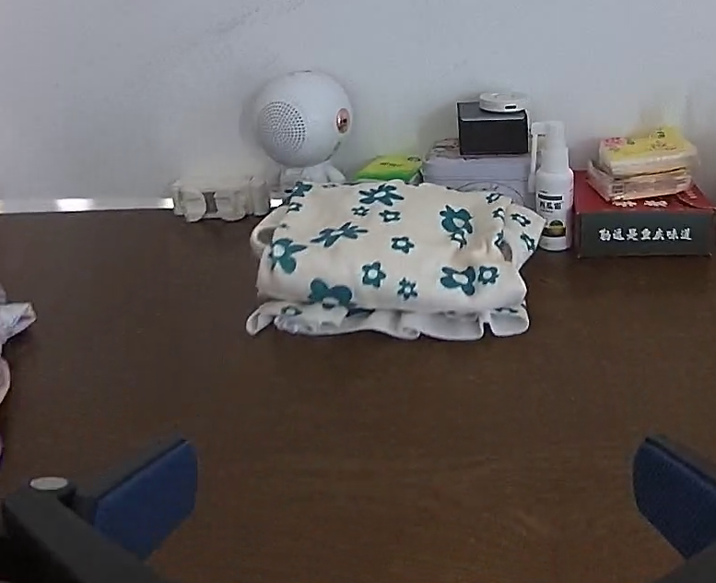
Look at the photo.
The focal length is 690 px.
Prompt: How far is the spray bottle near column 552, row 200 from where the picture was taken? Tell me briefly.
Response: Somewhere near 0.481 m.

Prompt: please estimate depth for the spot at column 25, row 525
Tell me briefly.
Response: Roughly 0.076 m from the viewpoint.

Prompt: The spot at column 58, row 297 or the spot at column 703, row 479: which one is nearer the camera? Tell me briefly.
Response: Going with the spot at column 703, row 479.

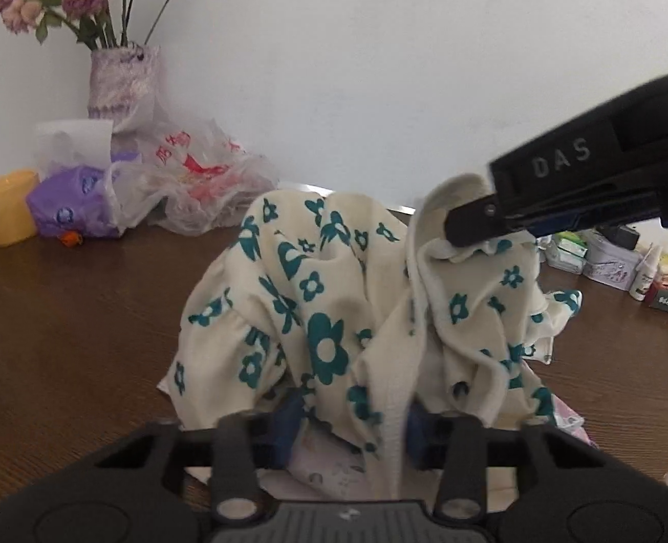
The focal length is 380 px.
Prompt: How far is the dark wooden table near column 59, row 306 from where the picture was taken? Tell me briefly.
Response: Somewhere near 0.277 m.

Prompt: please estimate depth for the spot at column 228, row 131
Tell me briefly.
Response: Roughly 0.582 m from the viewpoint.

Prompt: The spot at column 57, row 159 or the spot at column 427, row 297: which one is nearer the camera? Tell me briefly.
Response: Going with the spot at column 427, row 297.

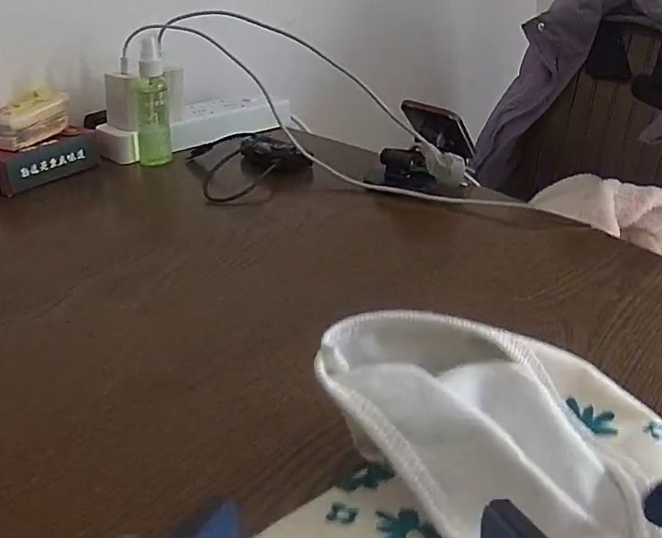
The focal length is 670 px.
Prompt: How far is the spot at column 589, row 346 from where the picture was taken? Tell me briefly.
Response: Somewhere near 0.360 m.

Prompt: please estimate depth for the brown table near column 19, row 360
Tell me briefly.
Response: Roughly 0.335 m from the viewpoint.

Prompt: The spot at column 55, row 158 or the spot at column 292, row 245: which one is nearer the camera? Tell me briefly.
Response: Going with the spot at column 292, row 245.

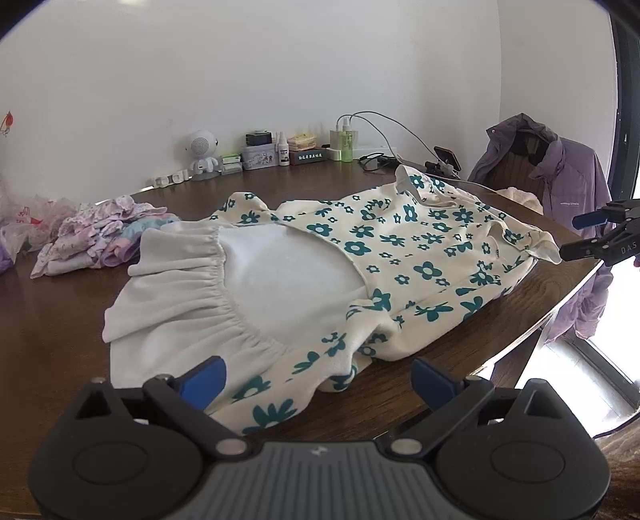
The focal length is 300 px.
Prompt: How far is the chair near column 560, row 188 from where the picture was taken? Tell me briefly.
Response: Somewhere near 0.623 m.

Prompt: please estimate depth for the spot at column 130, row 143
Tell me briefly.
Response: Roughly 0.608 m from the viewpoint.

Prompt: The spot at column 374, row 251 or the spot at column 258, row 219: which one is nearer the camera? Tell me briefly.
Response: Going with the spot at column 374, row 251.

